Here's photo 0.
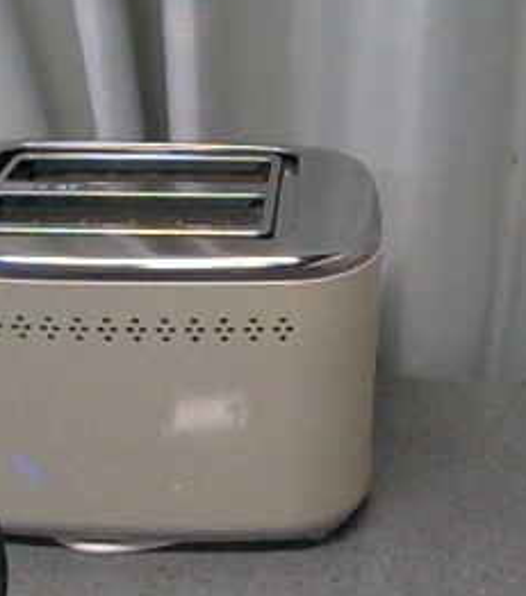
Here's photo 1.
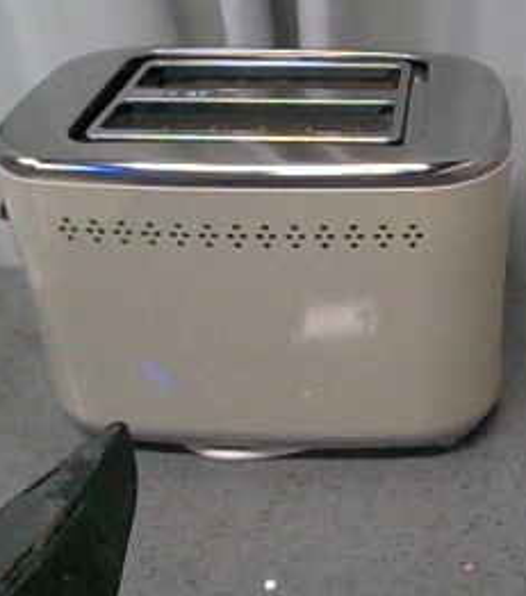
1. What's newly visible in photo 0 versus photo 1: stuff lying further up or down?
Up
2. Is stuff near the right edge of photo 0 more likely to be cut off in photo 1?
Yes
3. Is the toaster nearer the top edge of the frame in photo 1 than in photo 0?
Yes
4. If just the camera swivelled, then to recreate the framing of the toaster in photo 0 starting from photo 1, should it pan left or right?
Right
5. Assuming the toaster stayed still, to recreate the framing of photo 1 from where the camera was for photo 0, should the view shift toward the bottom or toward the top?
Toward the bottom
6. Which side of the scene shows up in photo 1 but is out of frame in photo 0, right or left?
Left
